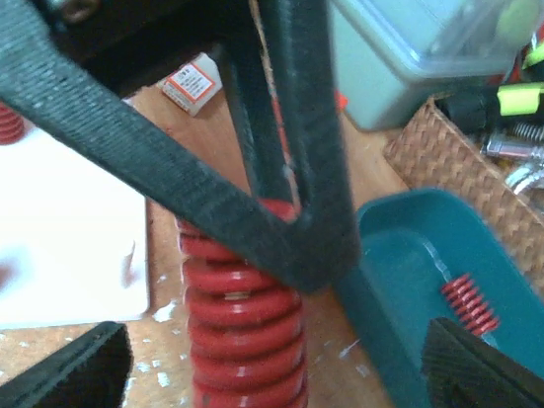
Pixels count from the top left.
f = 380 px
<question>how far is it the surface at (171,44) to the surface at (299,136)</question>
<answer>5.2 centimeters.</answer>
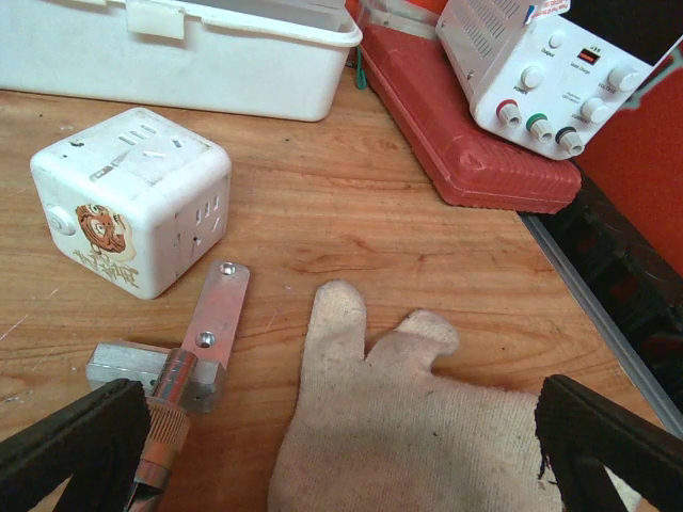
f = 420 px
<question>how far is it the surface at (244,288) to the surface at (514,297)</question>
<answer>16.4 centimeters.</answer>
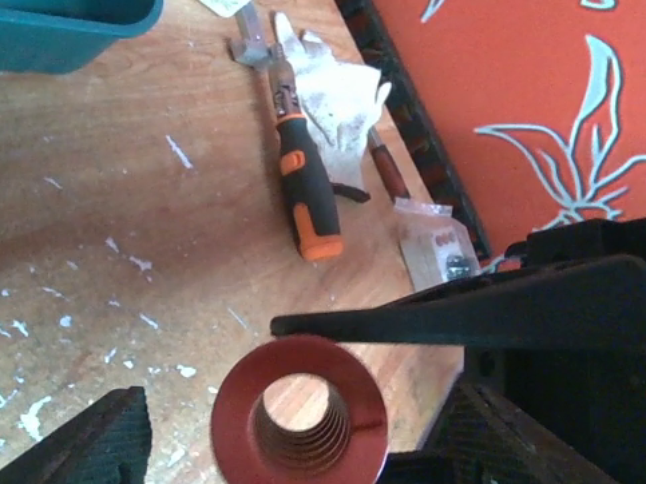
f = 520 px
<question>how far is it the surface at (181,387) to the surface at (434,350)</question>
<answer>31.5 centimeters.</answer>
